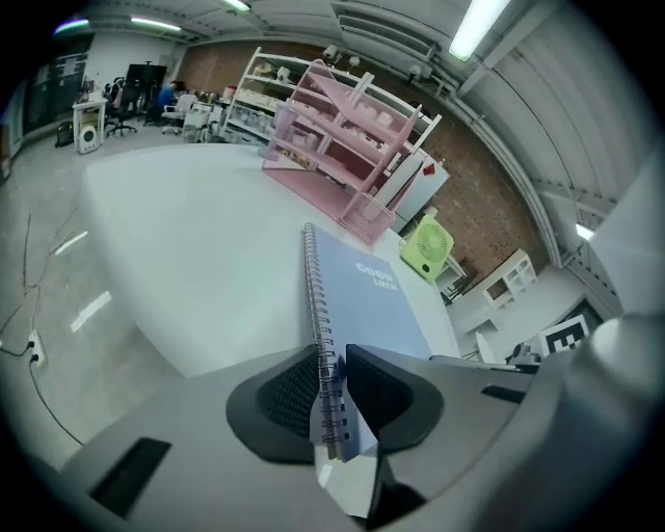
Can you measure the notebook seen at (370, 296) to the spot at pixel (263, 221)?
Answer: 0.167 m.
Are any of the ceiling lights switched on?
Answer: Yes, several ceiling lights are lit.
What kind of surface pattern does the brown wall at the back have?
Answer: The brown wall has a brick pattern.
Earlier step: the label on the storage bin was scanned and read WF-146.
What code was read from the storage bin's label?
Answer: WF-146
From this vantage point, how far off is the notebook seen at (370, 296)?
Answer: 0.167 m.
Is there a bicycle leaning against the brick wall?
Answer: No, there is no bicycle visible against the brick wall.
